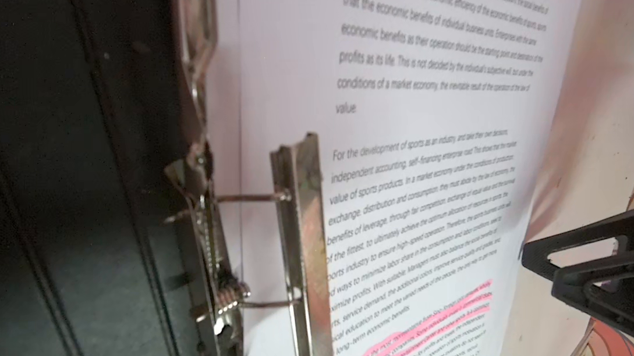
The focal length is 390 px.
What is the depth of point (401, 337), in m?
0.190
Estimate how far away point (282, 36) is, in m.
0.096
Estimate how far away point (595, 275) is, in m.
0.211
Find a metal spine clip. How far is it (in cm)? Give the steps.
Pixel: (218, 292)
Opposite edges: (167, 218), (322, 207)
Apparent size = √((322 − 167)² + (218 − 207)²) = 155 px
Physical size ≈ 3.7 cm
Depth = focal length × physical size ÷ apparent size = 390 × 3.7 ÷ 155 = 9.3 cm
